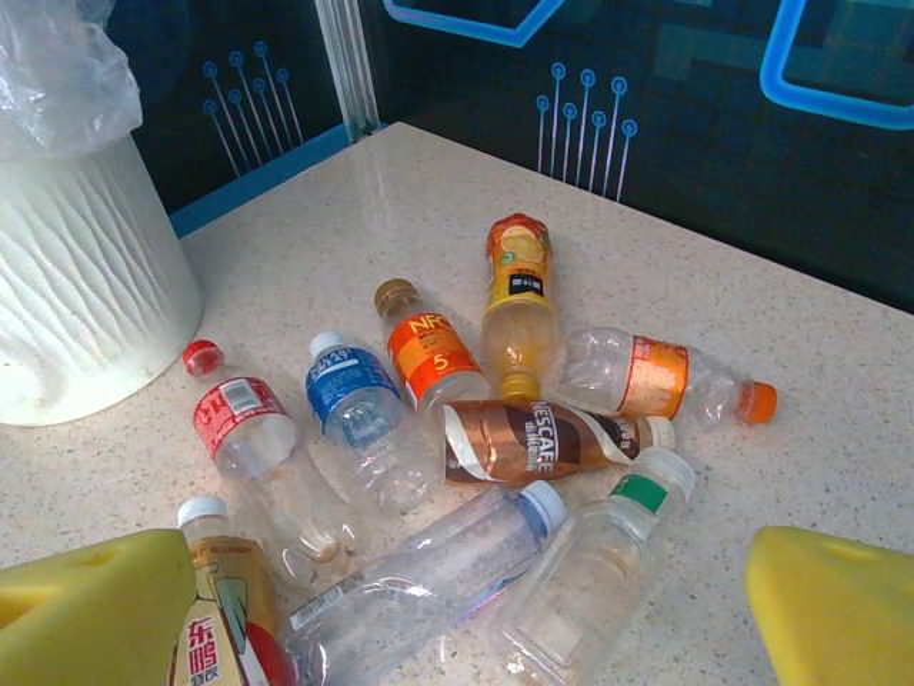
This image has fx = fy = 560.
With the camera's leftward direction counted as positive, is the sideways correction the gripper needs to line up with the orange cap at (757, 406) negative or positive? Answer: negative
If a perception system reported the blue-labelled bottle at (363, 415)'s side relative to the gripper in the camera view without error, which side would it report, left or right? Answer: left
When the blue-labelled bottle at (363, 415) and the orange cap at (757, 406) are slid together sideways, which edge of the orange cap at (757, 406) makes contact, right or left? Answer: left
